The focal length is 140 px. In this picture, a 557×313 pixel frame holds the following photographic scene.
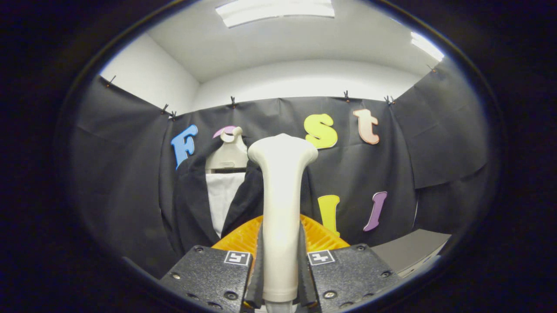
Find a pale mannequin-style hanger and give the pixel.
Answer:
[229, 154]

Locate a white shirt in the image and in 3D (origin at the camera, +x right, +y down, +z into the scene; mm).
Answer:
[222, 199], at (-152, 119, 315)

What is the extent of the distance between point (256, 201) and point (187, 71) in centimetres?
246.1

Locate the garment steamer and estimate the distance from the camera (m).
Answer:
[280, 191], 0.125 m

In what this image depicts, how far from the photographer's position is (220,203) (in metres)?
0.312

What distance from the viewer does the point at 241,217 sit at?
0.285 metres

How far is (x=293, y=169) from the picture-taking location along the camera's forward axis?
140 mm

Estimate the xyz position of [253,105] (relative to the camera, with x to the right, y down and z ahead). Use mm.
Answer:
(-217, -449, 949)

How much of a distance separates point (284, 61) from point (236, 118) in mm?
1252

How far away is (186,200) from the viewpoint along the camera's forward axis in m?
0.298

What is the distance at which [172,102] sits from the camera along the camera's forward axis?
1234 millimetres

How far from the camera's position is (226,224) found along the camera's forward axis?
0.920 ft

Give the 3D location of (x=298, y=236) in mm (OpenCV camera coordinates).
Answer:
(13, 75, 99)

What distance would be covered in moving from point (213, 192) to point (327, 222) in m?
0.601

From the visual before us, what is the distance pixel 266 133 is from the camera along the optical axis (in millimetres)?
861

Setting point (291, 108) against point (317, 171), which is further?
point (291, 108)

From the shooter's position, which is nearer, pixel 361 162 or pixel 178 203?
pixel 178 203

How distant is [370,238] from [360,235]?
0.115 m

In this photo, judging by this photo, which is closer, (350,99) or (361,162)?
(361,162)

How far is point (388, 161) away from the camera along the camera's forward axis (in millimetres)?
714

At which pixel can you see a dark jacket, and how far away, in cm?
(188, 204), 29.3 cm
